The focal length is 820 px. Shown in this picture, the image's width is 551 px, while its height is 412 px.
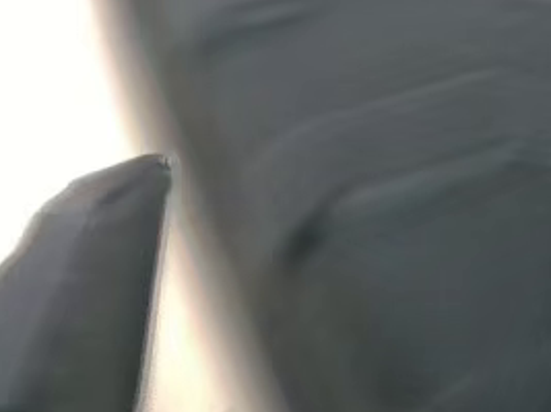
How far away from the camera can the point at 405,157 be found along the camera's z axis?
12.5 centimetres

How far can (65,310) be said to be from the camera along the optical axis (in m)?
0.07

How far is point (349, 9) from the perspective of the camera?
15.5cm

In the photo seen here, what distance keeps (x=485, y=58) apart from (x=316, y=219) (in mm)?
47

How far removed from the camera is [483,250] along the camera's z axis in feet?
0.37

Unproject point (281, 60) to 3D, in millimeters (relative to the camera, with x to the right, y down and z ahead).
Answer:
(1, -26, 144)

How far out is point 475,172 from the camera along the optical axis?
0.12 meters

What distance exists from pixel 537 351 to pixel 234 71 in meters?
0.07

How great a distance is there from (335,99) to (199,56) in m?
0.03

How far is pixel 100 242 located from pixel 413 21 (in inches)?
3.53

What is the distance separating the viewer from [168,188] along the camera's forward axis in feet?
0.38

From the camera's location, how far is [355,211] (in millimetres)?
120

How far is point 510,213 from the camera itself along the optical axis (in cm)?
11.5

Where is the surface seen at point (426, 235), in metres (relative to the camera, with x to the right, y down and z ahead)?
(0.021, 0.004, 0.116)

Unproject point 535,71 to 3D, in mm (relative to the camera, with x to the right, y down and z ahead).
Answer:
(45, -24, 139)

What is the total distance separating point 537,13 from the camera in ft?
0.49
